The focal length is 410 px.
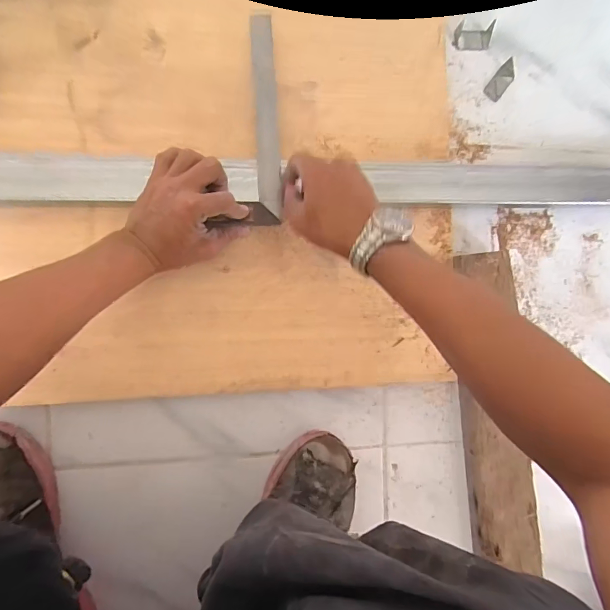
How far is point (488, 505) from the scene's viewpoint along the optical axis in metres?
0.518

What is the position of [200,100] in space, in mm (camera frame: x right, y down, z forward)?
(-126, -246, 498)

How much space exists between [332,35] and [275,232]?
0.264 metres

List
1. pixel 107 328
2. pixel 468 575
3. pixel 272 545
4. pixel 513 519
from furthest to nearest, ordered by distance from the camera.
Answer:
pixel 513 519 > pixel 107 328 > pixel 272 545 > pixel 468 575

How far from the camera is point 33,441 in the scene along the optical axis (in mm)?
462

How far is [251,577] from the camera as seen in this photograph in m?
0.313

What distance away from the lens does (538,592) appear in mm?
180

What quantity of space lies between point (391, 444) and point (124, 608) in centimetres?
36.7

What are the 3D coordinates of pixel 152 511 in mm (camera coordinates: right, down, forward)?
(-181, 245, 492)

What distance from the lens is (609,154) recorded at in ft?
1.900

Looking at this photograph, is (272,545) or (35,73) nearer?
(272,545)

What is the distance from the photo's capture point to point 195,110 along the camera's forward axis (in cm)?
49.8

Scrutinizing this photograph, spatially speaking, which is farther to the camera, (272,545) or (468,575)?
(272,545)

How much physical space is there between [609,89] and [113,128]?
67.1cm

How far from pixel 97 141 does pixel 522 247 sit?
556mm

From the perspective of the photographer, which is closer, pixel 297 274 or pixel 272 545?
pixel 272 545

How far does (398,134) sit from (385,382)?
1.034ft

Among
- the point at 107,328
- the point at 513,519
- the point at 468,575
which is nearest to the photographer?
the point at 468,575

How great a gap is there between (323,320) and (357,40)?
362 mm

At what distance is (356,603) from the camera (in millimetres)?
236

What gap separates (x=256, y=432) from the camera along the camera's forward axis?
0.507 meters

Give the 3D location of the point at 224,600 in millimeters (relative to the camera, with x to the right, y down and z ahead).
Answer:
(-68, 250, 349)

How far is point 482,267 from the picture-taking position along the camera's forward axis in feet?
1.709
